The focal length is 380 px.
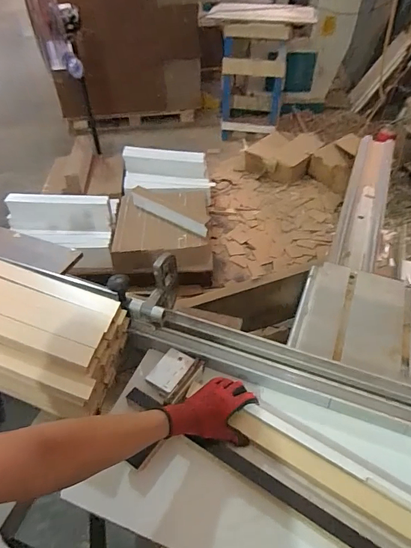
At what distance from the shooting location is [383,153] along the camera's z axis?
5.898 feet

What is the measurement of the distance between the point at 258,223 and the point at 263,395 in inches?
76.01

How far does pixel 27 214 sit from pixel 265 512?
2.032 metres

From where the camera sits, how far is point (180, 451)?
65.0cm

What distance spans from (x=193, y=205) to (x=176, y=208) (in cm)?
10.0

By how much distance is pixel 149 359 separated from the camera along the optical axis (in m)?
0.798

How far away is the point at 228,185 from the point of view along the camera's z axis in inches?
113.36

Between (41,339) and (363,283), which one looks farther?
(363,283)

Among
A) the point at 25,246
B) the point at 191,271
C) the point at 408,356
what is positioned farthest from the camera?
the point at 191,271

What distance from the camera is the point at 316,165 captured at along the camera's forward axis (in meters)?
2.734

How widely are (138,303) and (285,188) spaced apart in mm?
2176

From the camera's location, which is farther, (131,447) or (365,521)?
(365,521)

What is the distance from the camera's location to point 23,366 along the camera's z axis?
67.8 cm

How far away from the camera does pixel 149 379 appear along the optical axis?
73.4 centimetres

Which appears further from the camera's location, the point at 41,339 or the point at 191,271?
the point at 191,271

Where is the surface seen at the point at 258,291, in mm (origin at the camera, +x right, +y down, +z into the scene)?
(246, 93, 1772)

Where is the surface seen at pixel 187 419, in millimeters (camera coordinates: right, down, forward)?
(-32, 254, 629)

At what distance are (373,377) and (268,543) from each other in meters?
0.362

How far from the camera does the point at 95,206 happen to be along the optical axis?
2139mm

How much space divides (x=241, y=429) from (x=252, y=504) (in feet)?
0.406

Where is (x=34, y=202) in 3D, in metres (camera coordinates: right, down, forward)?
(-0.942, -0.381, 2.127)

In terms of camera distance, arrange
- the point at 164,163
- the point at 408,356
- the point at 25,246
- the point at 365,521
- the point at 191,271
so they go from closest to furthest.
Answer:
1. the point at 365,521
2. the point at 408,356
3. the point at 25,246
4. the point at 191,271
5. the point at 164,163

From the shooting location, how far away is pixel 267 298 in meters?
1.761
